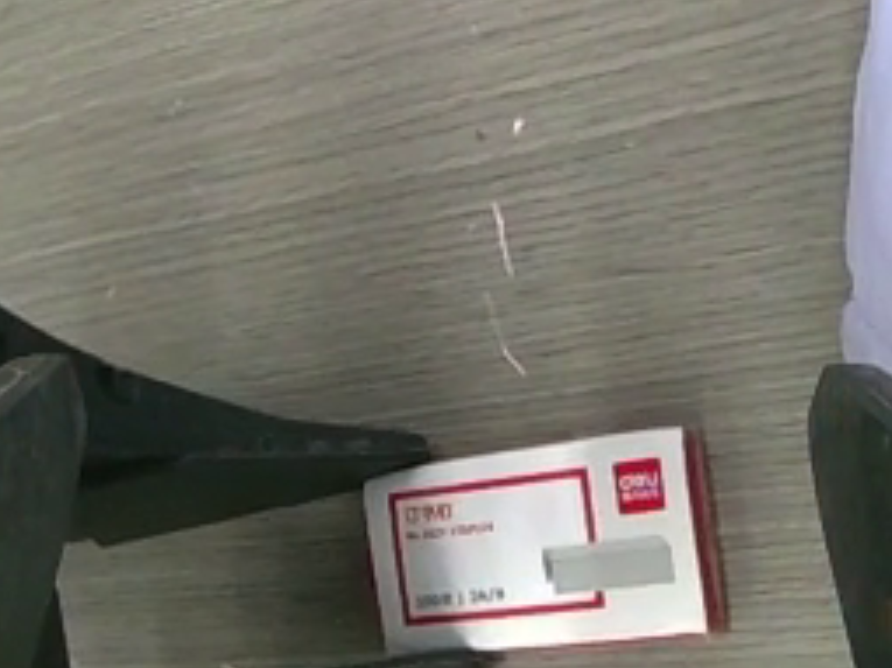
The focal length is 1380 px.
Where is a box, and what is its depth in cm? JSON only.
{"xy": [575, 543], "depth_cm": 26.4}
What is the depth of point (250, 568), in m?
0.309
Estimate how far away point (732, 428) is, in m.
0.268
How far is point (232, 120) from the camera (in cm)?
33.4
